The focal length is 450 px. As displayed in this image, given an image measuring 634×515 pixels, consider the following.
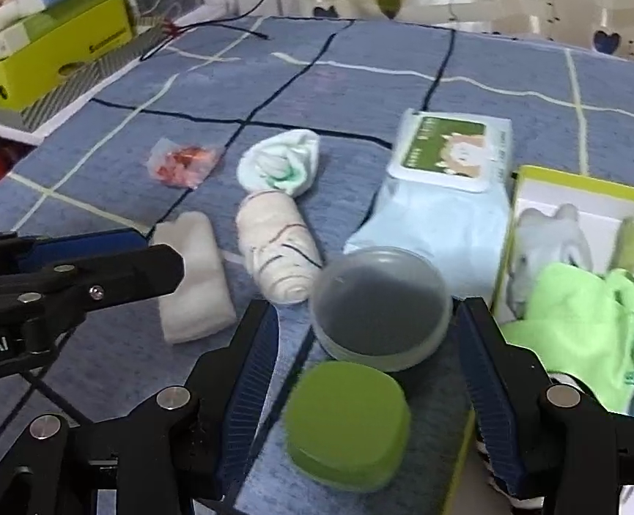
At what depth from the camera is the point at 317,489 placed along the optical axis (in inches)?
8.55

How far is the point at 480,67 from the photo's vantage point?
48.6 cm

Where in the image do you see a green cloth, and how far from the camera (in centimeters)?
[577,310], 22.1 centimeters

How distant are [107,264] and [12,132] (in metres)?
0.595

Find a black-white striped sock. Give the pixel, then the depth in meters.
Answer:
[519,508], 0.164 meters

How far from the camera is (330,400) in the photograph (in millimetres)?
190

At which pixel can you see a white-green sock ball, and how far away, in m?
[284,157], 0.332 m

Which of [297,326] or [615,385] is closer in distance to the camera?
[615,385]

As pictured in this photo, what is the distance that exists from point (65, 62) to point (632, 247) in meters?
0.769

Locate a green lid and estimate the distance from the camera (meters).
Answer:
(347,428), 0.180 meters

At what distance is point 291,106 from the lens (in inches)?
18.23

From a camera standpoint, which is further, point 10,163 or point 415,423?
point 10,163

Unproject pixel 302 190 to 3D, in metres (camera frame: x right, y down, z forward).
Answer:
(-0.011, -0.051, 0.338)

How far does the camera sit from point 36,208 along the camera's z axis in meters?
0.401

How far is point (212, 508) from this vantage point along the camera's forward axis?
0.698 ft

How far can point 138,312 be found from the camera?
305 millimetres

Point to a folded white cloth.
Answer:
(193, 289)

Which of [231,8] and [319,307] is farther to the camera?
[231,8]

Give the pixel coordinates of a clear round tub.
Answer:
(380, 310)

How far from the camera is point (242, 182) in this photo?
0.350 metres

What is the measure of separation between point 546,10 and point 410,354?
25.58 inches

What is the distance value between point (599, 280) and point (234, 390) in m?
0.219

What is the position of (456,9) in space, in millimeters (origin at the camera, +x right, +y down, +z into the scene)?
(201, -360, 566)
